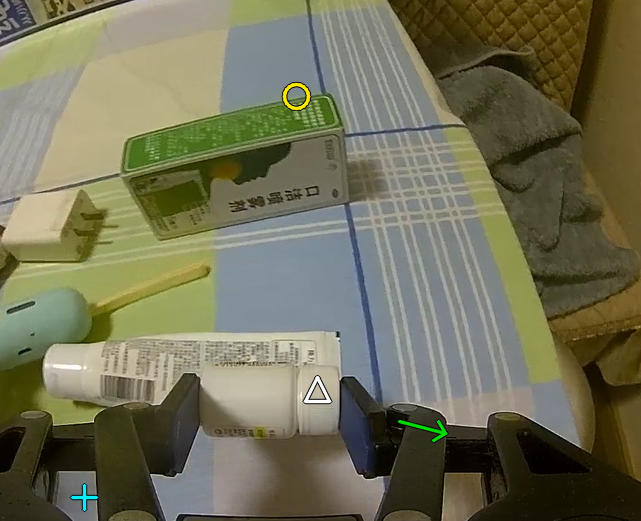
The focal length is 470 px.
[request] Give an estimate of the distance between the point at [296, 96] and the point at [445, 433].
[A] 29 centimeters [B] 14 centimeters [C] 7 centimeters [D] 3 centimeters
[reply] A
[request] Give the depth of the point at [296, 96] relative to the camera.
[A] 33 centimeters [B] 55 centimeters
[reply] A
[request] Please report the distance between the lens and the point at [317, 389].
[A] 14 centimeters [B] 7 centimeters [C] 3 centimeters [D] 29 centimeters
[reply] A
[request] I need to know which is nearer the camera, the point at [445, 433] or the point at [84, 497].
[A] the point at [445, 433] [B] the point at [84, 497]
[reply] A
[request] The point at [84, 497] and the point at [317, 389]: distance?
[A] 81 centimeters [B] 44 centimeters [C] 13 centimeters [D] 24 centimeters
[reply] C
